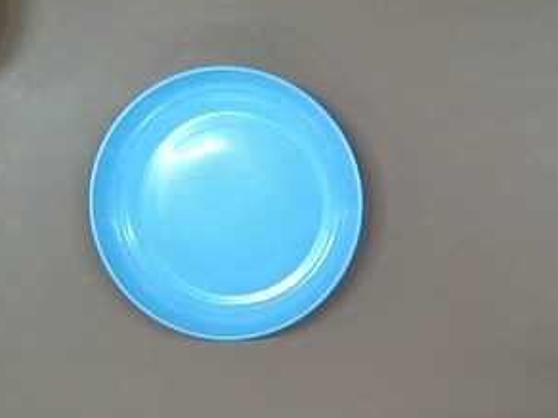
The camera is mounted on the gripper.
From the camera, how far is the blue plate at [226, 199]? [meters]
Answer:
Roughly 0.557 m.
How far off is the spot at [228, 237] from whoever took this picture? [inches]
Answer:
About 21.9 in from the camera.
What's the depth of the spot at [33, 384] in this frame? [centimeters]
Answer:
I'd say 58.2 cm.
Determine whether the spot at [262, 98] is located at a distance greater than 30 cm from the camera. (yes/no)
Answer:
yes
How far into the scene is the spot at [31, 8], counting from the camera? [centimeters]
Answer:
About 57.6 cm from the camera.
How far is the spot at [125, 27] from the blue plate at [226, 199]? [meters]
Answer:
I get 0.149 m.
